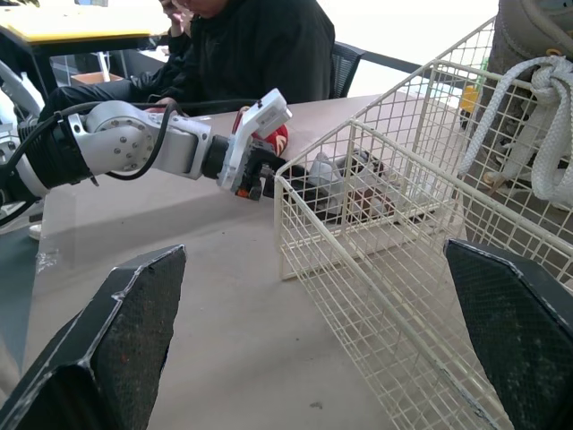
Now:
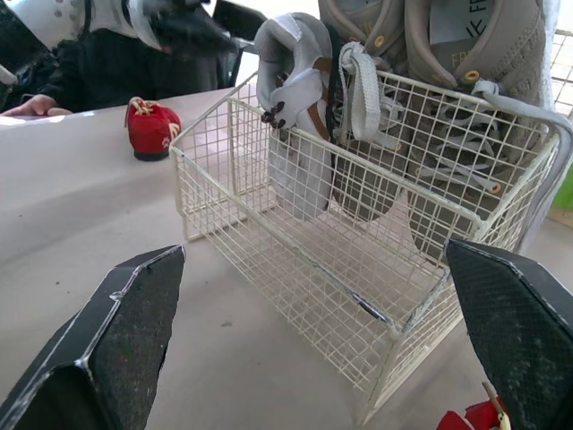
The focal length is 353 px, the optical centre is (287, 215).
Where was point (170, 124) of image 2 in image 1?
[277, 137]
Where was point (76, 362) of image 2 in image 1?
on the gripper
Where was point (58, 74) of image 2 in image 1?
[181, 77]
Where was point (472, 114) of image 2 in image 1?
out of view
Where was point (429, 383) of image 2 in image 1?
out of view
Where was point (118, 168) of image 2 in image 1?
hidden
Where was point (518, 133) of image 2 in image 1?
out of view
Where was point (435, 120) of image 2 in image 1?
out of view
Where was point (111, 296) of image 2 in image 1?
on the gripper
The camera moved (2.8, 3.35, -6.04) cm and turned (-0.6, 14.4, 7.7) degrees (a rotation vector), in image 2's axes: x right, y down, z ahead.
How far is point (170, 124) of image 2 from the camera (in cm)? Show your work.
Same point in image 1: (277, 137)
Lens distortion: small
Without the rotation = (277, 137) rotated by (0.6, -14.4, -7.7) degrees = (174, 138)
Shift in y = 138 - 124 = 14 px
Pixels from centre = 138 - 215 = -77 px
Depth = (focal length * move down - pixels from centre * move ahead) / shift = (353 * 3.35 - (-77) * (-6.04)) / 14 = (1182.55 - 465.08) / 14 = 717.47 / 14 = 51.2 cm
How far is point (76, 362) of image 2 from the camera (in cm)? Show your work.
Same point in image 1: it moves with the camera, so can't triangulate
Depth by eye: about 5.5 cm
